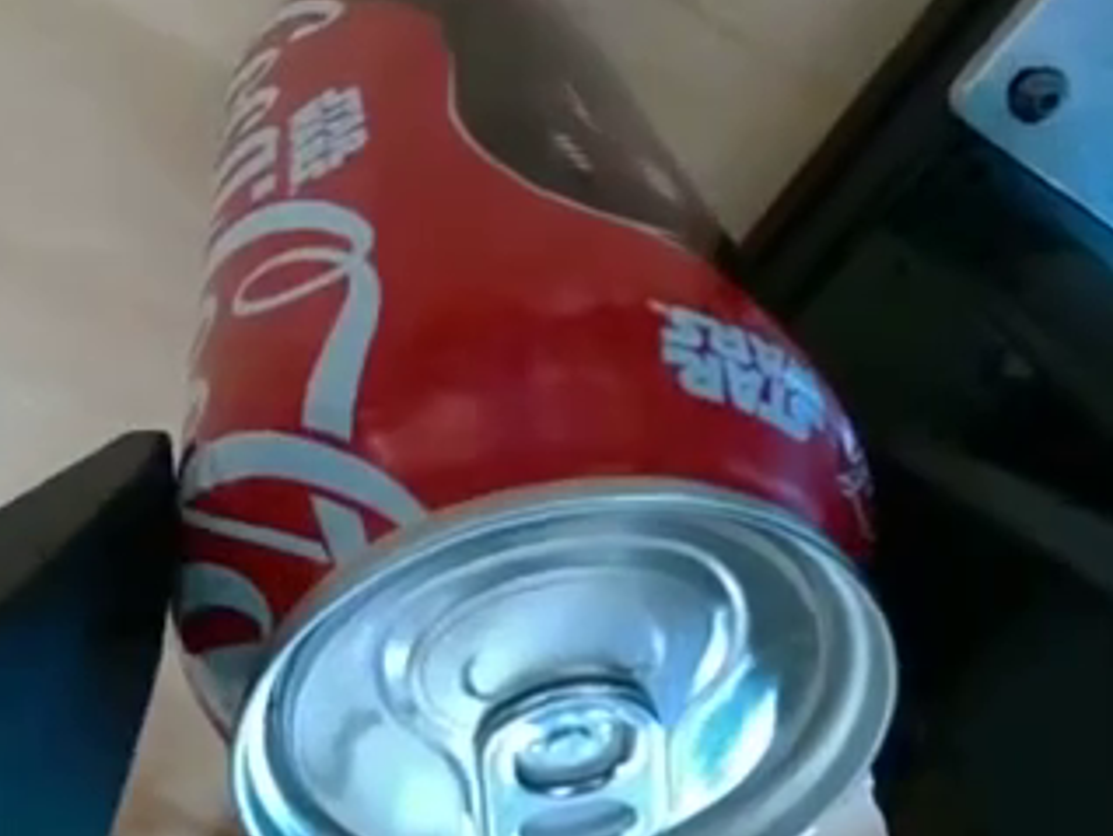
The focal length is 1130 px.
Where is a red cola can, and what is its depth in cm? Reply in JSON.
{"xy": [530, 624], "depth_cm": 8.4}
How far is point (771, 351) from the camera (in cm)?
9.3
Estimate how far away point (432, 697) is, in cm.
8.6
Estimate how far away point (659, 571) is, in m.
0.08
